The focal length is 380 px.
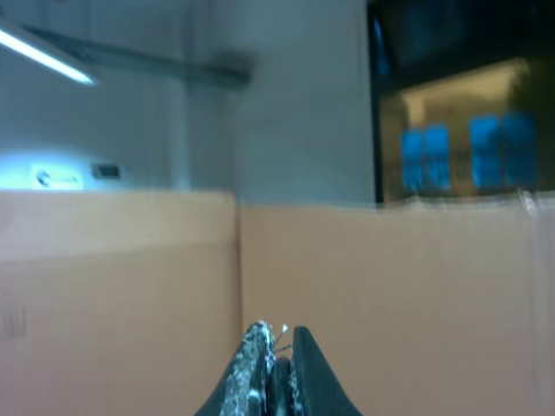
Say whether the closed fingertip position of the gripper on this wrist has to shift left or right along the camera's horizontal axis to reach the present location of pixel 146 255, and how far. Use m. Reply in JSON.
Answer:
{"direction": "left", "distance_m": 0.303}

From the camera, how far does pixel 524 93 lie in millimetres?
1496

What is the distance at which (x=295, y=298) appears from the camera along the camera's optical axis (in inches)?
31.70

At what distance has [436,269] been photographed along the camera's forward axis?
0.56m

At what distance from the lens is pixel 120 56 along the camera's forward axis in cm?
273.4

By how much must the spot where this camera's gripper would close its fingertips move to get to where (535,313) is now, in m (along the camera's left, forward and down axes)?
(-0.318, 0.358, 0.097)

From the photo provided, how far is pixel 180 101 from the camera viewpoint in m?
3.06

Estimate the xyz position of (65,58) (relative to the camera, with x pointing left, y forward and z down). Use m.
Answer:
(1.414, 2.519, -0.999)

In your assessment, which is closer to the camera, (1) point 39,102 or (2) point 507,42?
(2) point 507,42

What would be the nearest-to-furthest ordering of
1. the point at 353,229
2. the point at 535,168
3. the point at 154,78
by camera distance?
1. the point at 353,229
2. the point at 535,168
3. the point at 154,78

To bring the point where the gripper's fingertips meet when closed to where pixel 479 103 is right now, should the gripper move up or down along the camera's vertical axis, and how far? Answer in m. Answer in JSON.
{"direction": "up", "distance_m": 0.498}

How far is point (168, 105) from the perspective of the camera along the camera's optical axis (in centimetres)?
303.1

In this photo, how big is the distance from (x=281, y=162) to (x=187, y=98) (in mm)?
1074

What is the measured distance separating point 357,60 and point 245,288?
160.7cm

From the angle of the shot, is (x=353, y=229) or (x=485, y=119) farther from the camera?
(x=485, y=119)

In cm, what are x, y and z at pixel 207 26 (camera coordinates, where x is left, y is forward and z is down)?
(50.3, 270.6, -131.5)

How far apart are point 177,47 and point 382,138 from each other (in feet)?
5.43

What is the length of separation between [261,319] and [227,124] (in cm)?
244.8

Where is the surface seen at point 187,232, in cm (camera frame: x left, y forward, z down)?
(22.0, 93.3, 6.2)

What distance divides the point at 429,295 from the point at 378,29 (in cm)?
184.5

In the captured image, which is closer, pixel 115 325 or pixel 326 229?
pixel 326 229

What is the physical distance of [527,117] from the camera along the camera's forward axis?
148.6cm

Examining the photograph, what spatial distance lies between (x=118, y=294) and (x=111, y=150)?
7.848ft

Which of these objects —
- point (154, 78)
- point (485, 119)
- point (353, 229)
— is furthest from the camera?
point (154, 78)

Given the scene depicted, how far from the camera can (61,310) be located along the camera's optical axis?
76.5 centimetres

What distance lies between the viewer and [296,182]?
8.144 feet

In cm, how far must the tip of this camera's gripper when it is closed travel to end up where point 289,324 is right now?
75.6
